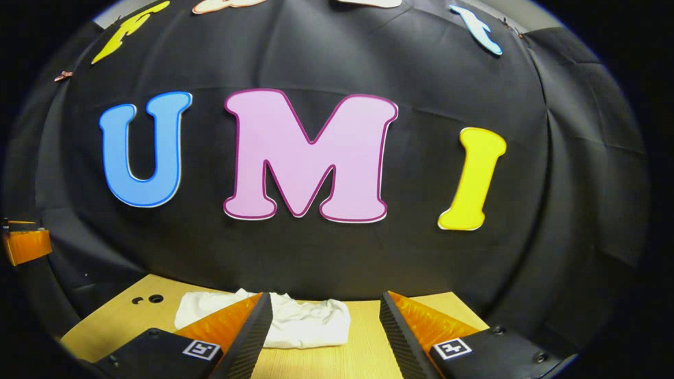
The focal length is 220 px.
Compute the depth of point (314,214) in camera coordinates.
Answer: ~46.2cm
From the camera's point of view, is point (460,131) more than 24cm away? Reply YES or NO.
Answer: YES
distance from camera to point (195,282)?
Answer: ~52.0cm
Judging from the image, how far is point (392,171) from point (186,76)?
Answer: ~56.5cm
